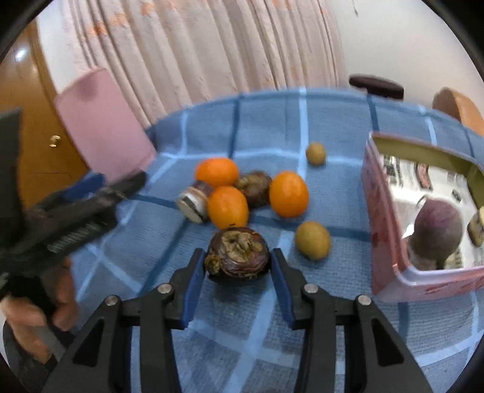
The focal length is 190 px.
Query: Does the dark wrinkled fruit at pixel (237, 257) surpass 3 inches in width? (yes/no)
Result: No
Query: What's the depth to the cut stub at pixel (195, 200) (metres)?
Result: Approx. 0.162 metres
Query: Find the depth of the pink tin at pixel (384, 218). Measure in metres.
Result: Approx. 0.096 metres
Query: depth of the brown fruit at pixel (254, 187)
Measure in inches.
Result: Approx. 6.7 inches
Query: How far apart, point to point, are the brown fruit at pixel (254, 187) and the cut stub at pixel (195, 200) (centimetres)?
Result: Approx. 5.5 centimetres
